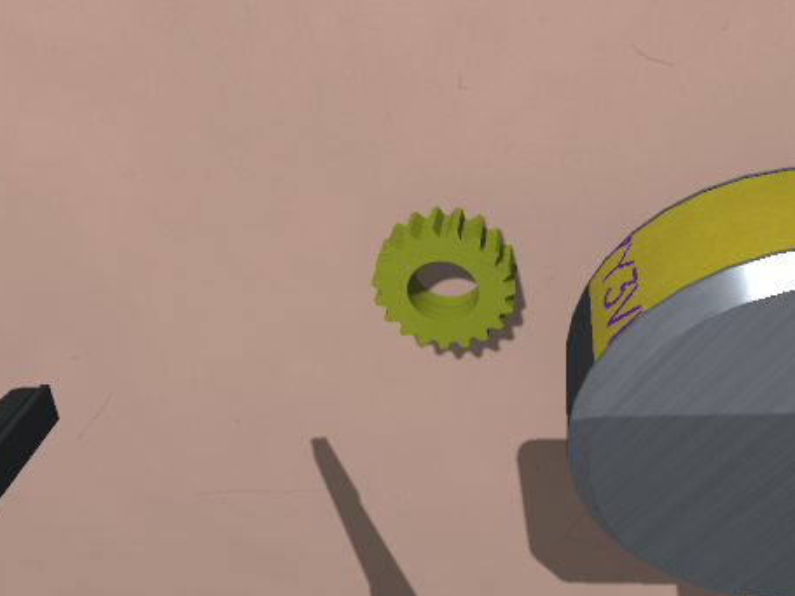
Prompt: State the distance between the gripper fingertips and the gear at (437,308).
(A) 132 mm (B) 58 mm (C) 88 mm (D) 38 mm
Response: (B)

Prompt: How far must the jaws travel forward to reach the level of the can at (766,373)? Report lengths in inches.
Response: 0.7 in

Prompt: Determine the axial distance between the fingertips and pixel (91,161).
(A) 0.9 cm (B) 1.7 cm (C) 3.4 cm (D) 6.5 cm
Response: (D)

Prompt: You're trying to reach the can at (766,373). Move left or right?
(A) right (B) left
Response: (A)

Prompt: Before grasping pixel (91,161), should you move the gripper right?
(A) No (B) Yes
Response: (A)

